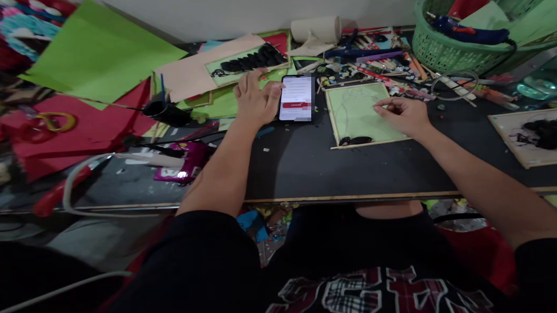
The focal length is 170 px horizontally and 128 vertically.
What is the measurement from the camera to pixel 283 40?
484 millimetres

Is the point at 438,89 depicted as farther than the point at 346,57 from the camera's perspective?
No

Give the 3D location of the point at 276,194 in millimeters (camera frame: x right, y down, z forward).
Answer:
(1, 92, 333)

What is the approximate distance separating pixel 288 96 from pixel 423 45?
1.099ft

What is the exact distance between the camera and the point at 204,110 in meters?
0.48

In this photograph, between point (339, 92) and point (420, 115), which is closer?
point (420, 115)

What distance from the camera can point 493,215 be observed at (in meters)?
0.15

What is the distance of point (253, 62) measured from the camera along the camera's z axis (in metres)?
0.48

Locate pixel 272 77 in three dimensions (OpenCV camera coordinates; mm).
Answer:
(-12, -265, 445)

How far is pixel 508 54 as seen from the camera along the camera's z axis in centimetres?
16.0

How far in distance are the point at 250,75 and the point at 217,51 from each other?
11.96 inches

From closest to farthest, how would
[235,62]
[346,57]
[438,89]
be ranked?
[438,89], [346,57], [235,62]

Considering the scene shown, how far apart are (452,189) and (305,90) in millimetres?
399

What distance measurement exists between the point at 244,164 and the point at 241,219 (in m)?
0.87

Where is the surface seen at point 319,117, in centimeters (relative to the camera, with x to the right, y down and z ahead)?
(9.0, -11.6, 36.4)

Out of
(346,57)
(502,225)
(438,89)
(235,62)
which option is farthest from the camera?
(235,62)

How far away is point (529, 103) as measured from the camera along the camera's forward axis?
0.19 metres

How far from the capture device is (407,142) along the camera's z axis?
10.58 inches

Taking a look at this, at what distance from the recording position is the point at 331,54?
0.40 metres

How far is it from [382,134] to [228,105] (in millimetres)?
374

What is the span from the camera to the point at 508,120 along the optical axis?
0.656 feet

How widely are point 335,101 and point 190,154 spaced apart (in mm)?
332

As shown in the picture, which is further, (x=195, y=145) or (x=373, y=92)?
(x=195, y=145)
